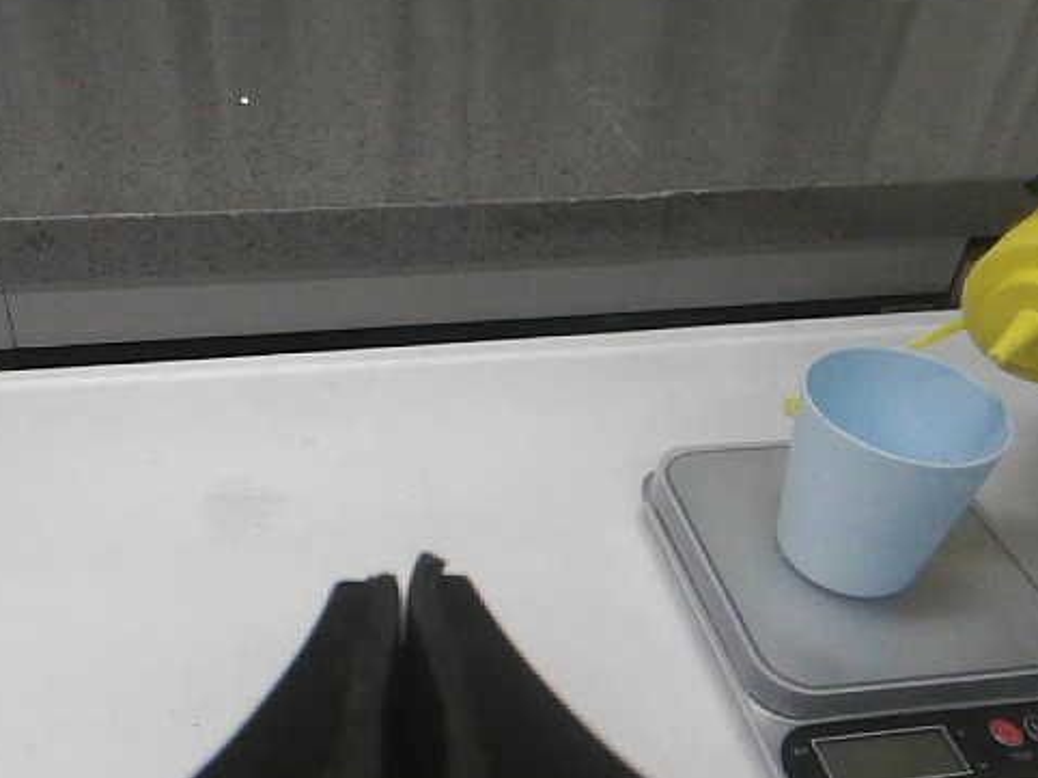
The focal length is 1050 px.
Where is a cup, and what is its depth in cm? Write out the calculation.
Location: (868, 520)
Opposite edges: (802, 571), (939, 360)
Apparent size = sqrt((939 - 802)^2 + (571 - 360)^2) = 252 px
Actual size: about 10.1 cm
Distance from the camera = focal length * actual size / apparent size = 1050 * 10.1 / 252 = 42.1 cm
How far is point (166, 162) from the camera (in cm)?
60.7
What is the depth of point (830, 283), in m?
0.684
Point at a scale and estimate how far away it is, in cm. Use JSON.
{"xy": [918, 718], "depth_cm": 40.9}
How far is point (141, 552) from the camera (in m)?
0.494
